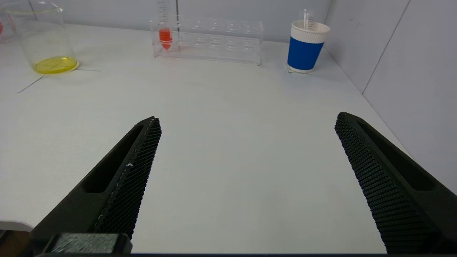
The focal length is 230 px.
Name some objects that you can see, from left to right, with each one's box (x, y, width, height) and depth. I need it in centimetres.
clear beaker: [0, 0, 79, 74]; 37.2 cm
clear plastic tube rack: [151, 15, 112, 50]; 61.2 cm
blue and white paper cup: [287, 20, 43, 53]; 46.2 cm

